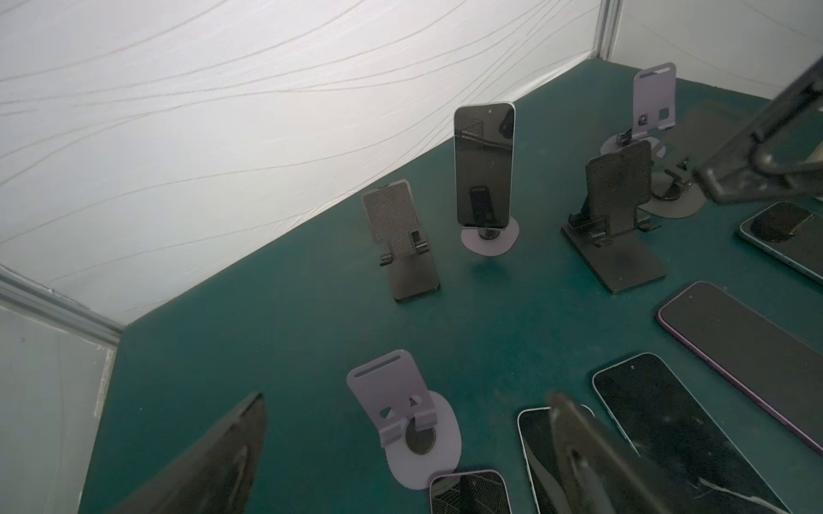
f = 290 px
[request] left or right of the gripper, the dark phone at <744, 363>?
[reply] right
[request] How far is it, along the gripper's heading, from the fingertips to the dark phone at <744, 363> (millimeters)?
[reply] 129
